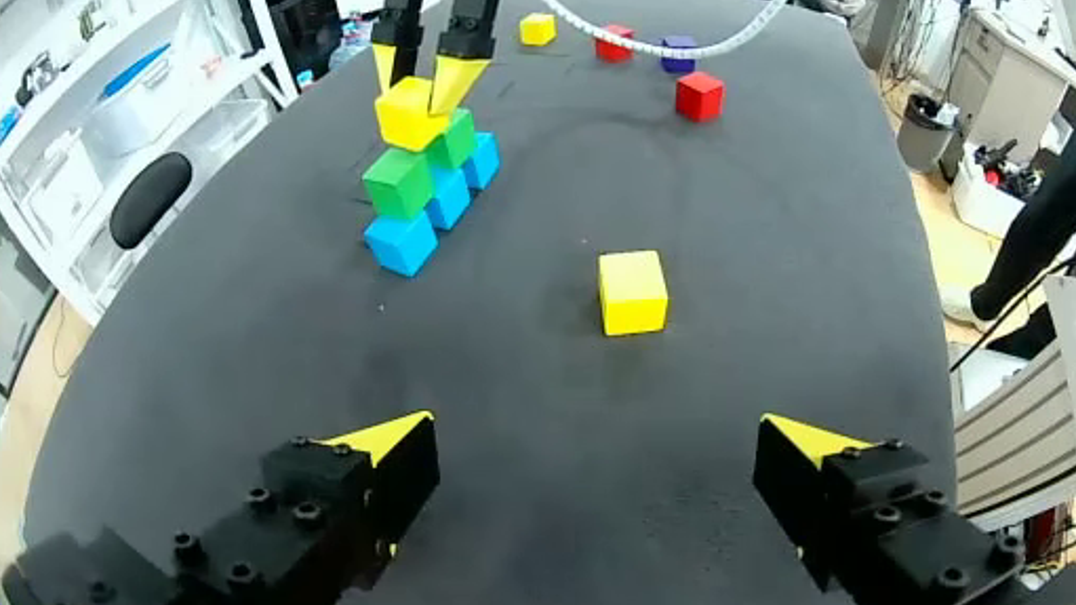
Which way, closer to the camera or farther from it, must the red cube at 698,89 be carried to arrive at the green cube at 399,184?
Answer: closer
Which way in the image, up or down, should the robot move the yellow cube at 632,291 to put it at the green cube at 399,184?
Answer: up
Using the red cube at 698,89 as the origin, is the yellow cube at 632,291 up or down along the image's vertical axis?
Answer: down
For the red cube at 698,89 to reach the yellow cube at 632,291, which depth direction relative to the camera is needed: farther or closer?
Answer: closer
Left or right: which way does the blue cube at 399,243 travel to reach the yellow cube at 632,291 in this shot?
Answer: right
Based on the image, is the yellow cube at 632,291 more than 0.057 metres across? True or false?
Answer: false
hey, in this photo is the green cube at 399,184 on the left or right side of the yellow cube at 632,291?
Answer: left
